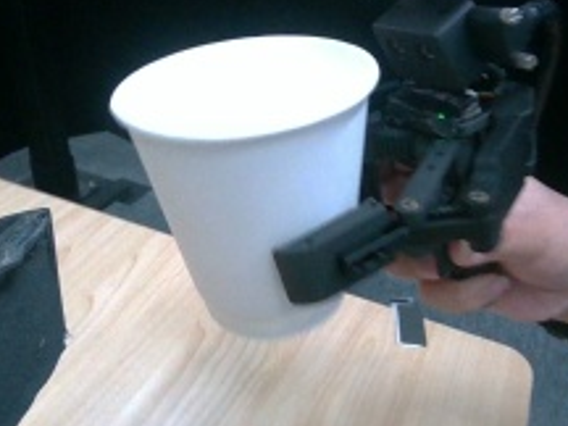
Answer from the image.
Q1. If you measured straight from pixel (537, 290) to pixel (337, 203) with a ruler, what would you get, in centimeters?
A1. I'd say 14.4 centimeters.

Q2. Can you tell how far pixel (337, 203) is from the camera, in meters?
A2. 0.193 meters, roughly.

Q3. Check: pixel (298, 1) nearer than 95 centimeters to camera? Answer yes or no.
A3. no

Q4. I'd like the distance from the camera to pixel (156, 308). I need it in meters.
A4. Close to 0.475 meters.

